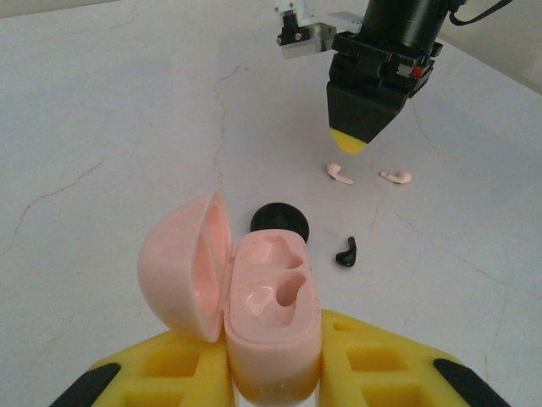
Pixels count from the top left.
Of the two objects, the lid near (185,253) and the pink charging case near (200,286), the one with the shorter real length is the lid.
Pushing the black round disc to the pink charging case near (200,286) moves it, in depth from the camera, closer
toward the black round disc, the camera-relative depth direction for the lid: farther
Taking the lid as reference, the black round disc appears on the right side in the photo.
